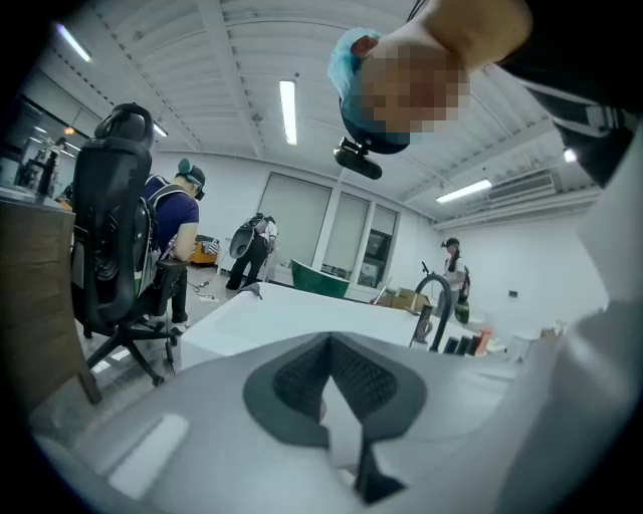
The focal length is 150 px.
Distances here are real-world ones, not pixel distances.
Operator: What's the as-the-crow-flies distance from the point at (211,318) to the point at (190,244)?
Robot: 50.7 cm.
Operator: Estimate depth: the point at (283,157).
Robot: 292.4 cm.
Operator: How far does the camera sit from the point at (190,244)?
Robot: 60.1 cm.
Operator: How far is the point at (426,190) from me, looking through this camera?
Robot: 252.4 cm.
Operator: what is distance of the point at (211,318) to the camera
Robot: 33.1 cm.
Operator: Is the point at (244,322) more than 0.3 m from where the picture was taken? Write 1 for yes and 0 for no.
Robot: 1
